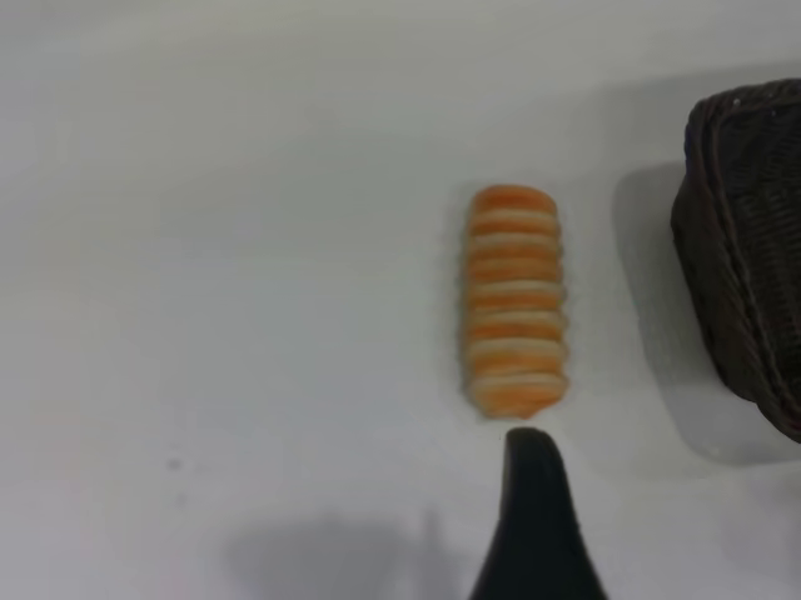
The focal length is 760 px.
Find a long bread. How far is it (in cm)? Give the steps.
Location: (515, 300)
Edge pixels: (513, 185), (513, 418)
Size in pixels = 418 - 185 = 233 px
Real size ≈ 14.8 cm
Depth = focal length × real size / size in pixels = 760 × 14.8 / 233 = 48.3 cm
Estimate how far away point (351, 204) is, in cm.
51.2
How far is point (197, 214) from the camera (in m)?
0.505
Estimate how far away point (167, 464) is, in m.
0.455
